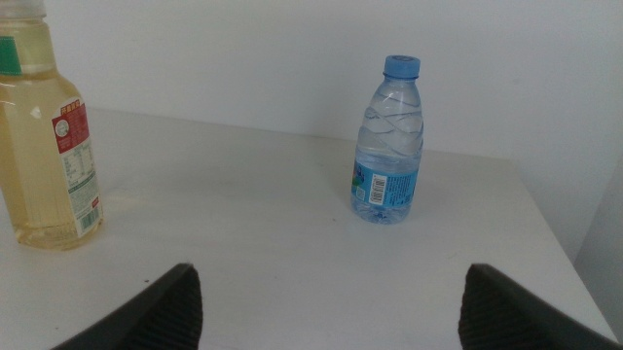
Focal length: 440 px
Operator here: in the gripper camera, should I jog up or down to aim at the blue cap?
(a) down
(b) up

(b) up

Left or right of the claw is the blue cap?
(a) right
(b) left

(a) right

How far does the arm still need to advance before the fingertips are even with the bottle at column 387, row 152?
(a) 16.7 cm
(b) 30.5 cm

(b) 30.5 cm

What forward advance puts the fingertips level with the blue cap?
(a) 6.2 cm
(b) 29.2 cm
(c) 13.5 cm

(b) 29.2 cm

Please report the left/right offset of the bottle at column 387, row 152 from the gripper.
(a) left: 6.7 cm
(b) right: 6.7 cm

(b) right: 6.7 cm

